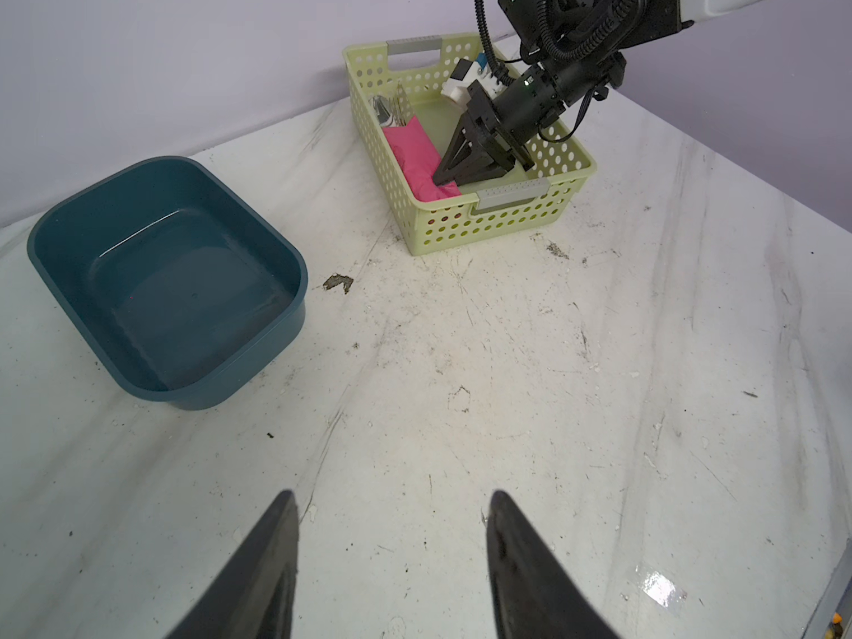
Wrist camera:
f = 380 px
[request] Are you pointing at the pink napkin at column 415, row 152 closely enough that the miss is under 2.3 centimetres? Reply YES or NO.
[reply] NO
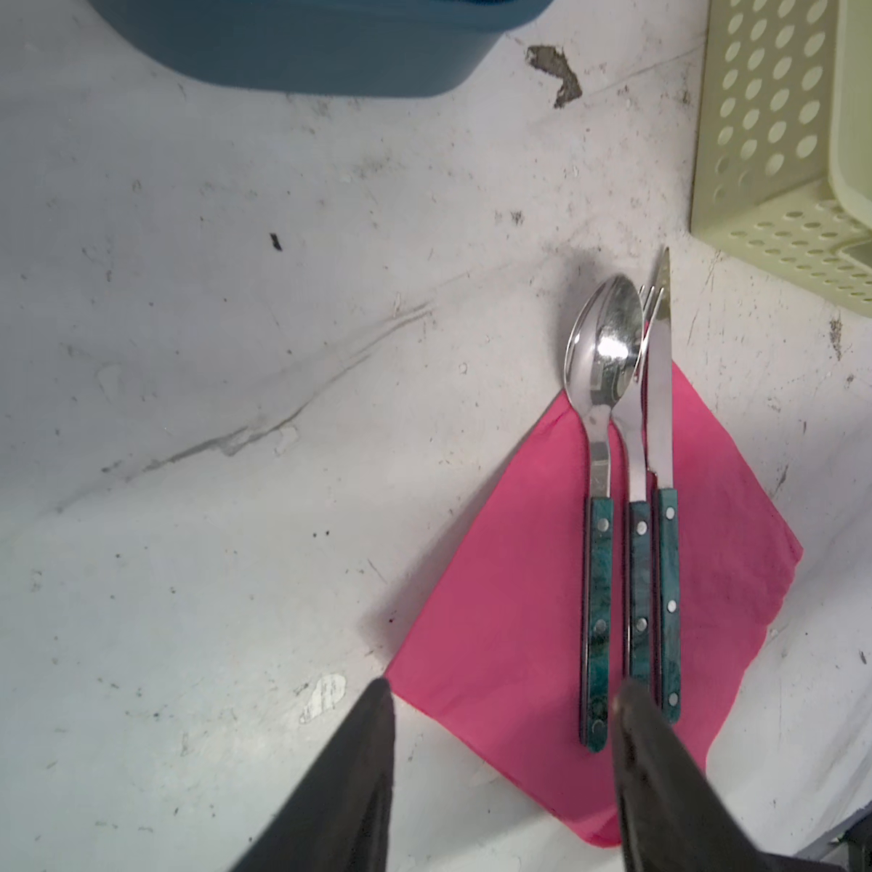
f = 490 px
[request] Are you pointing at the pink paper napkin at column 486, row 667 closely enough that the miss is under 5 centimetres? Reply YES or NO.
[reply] NO
